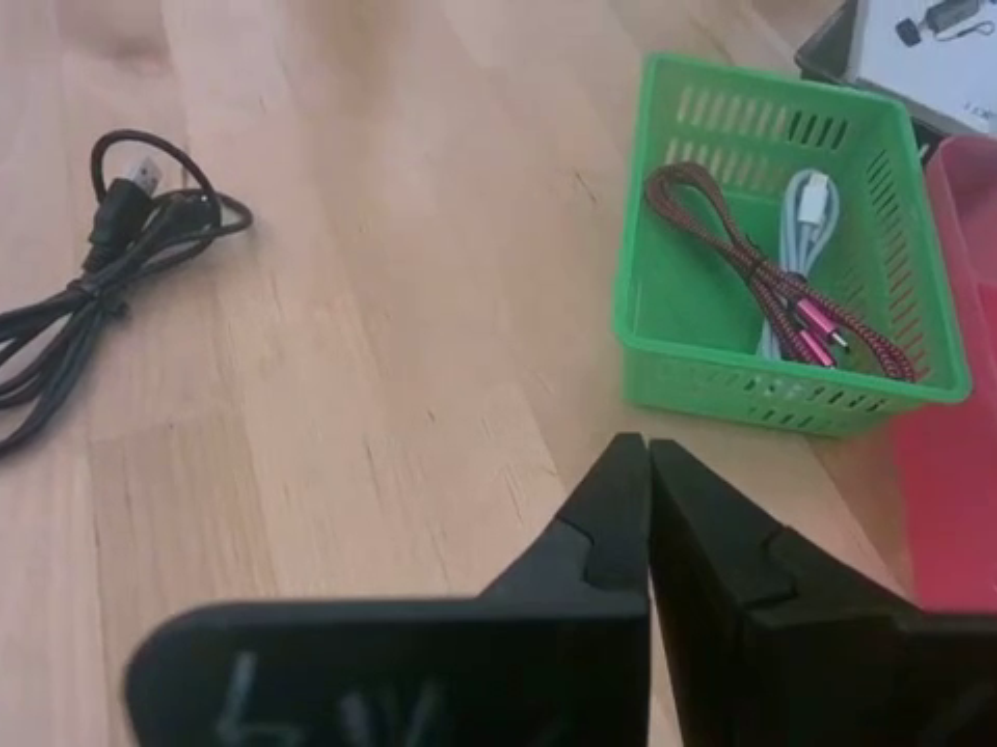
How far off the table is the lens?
21.2cm
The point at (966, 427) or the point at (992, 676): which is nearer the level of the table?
the point at (966, 427)
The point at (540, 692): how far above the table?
16.3cm
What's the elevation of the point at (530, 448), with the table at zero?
0.0cm
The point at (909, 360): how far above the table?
3.8cm
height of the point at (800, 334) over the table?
2.3cm
